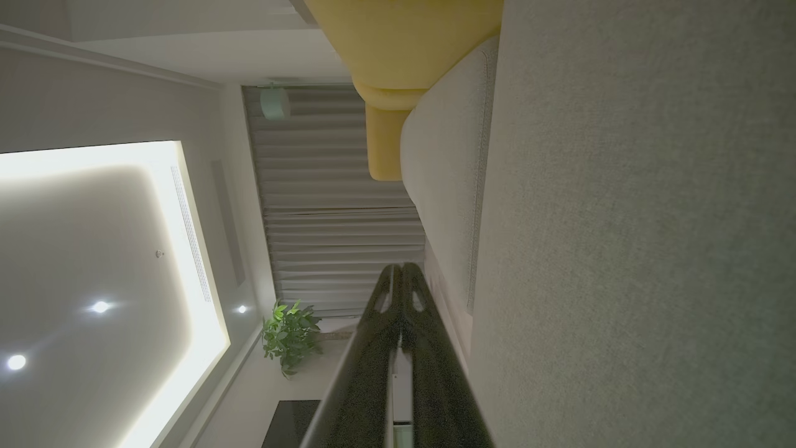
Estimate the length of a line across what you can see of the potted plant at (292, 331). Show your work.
Physical span ≈ 71.6 cm
Endpoints: (265, 354), (313, 316)
Apparent span = sqrt((313 - 265)^2 + (354 - 316)^2) = 61 px
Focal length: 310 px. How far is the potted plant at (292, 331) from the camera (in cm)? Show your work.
Depth = focal length * physical span / apparent span = 310 * 71.6 / 61 = 363.9 cm
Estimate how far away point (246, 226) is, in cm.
380.7
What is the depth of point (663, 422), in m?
0.131
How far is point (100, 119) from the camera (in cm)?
194.8
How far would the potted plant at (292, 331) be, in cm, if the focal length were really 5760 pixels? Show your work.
Depth = focal length * physical span / apparent span = 5760 * 71.6 / 61 = 6760.9 cm
